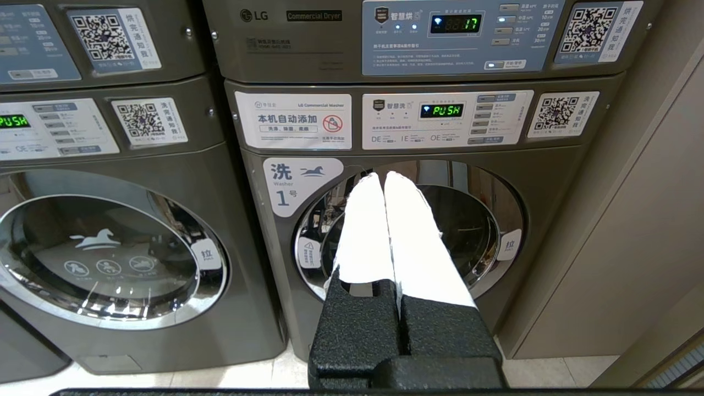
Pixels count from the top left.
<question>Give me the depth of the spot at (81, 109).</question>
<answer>Roughly 22.5 in.</answer>
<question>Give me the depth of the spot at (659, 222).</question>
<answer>Roughly 31.7 in.</answer>
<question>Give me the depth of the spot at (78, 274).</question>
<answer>Roughly 33.3 in.</answer>
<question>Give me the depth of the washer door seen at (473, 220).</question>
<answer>Roughly 31.2 in.</answer>
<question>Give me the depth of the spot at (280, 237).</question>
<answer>Roughly 31.2 in.</answer>
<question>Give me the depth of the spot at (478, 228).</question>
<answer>Roughly 31.9 in.</answer>
